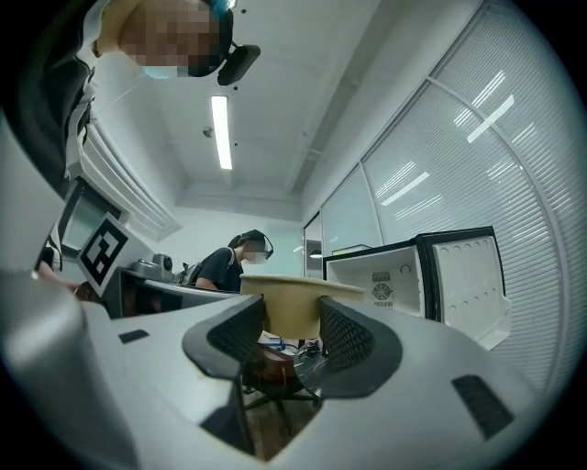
The spot at 228,174 from the container seen at 291,310, distance, in meters? Answer: 3.4
Estimate depth: the container seen at 291,310. Measure in meters. Answer: 0.1
Find the distance between the spot at 228,174 and the camera. Measure in meters. Answer: 2.9
Is it the case that the spot at 371,140 lies farther from the camera than the spot at 317,253? Reply YES or NO. Answer: NO.
Now determine: the spot at 256,185 or the spot at 331,262, which is farther from the camera? Answer: spot at 256,185
How far is the spot at 353,202 from me, looking through this camera, in meters? Answer: 1.5
